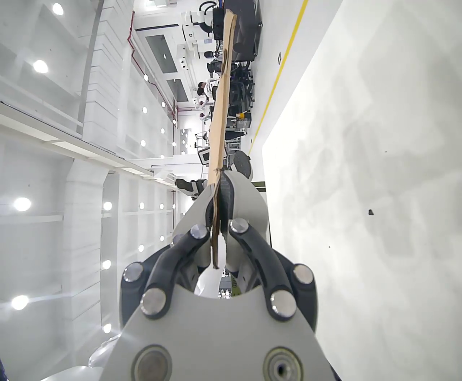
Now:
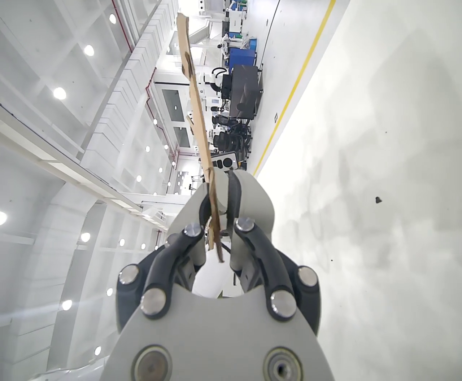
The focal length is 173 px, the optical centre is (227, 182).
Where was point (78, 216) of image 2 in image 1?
[95, 188]
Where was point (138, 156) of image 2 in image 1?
[136, 119]
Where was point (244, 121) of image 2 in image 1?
[244, 64]
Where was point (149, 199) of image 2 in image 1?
[158, 163]
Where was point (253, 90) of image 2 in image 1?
[250, 24]
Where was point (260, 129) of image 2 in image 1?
[262, 72]
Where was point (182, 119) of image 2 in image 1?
[174, 70]
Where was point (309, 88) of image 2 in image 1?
[316, 60]
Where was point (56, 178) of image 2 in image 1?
[64, 157]
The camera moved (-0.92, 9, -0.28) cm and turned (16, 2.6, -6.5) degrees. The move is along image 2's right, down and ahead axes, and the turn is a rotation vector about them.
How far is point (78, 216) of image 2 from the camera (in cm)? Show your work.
Same point in image 1: (95, 188)
Lens distortion: too large to triangulate
Depth ≈ 389.5 cm
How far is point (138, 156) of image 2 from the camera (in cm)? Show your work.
Same point in image 1: (136, 119)
Lens distortion: small
Without the rotation = (136, 119) rotated by (-16, -2.6, 6.5) degrees = (137, 159)
Parallax in y = 159 − 156 = 3 px, too small to triangulate
Depth ≈ 566.6 cm
